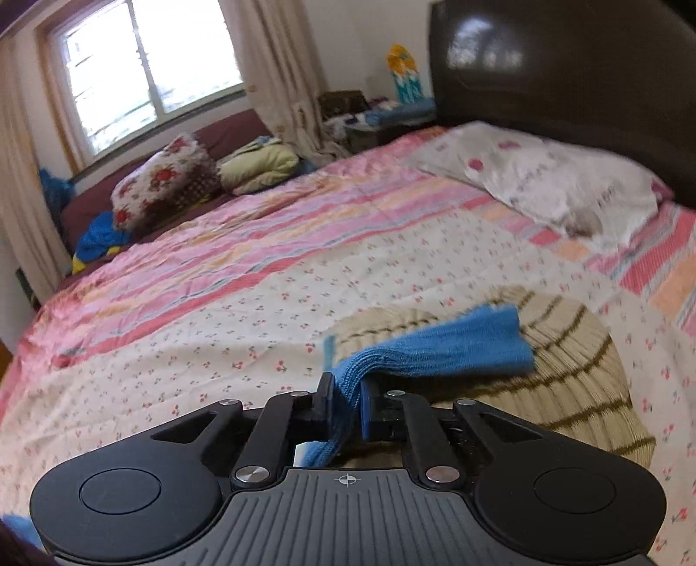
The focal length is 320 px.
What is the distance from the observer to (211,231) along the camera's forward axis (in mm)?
869

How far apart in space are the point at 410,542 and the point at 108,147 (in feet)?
8.700

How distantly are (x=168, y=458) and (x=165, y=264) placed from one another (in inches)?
34.65

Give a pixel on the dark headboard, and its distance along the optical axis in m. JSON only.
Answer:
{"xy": [565, 74], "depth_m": 0.577}

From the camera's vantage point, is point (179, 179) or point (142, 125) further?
point (142, 125)

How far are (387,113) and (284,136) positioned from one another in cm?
80.6

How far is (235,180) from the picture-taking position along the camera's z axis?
145.9cm

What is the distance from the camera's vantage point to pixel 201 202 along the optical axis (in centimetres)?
153.9

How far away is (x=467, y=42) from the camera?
860 millimetres

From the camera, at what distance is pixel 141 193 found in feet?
4.347

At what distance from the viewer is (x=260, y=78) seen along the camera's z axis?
5.325 ft

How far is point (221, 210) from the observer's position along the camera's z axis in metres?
1.036

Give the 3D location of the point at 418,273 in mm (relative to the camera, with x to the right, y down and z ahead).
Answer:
(105, -41, 486)

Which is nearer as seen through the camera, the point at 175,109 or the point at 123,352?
the point at 123,352

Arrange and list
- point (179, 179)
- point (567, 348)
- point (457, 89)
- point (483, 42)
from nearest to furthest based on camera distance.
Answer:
point (567, 348)
point (483, 42)
point (457, 89)
point (179, 179)

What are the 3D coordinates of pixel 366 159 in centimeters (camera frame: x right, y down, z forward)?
(6.1, -50.1, 107.3)

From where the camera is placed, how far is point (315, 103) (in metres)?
1.791

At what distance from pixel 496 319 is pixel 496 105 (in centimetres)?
106.7

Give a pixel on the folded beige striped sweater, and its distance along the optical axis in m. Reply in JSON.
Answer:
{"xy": [578, 374], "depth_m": 0.141}

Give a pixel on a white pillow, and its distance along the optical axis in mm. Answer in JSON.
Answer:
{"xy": [557, 182], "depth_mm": 516}
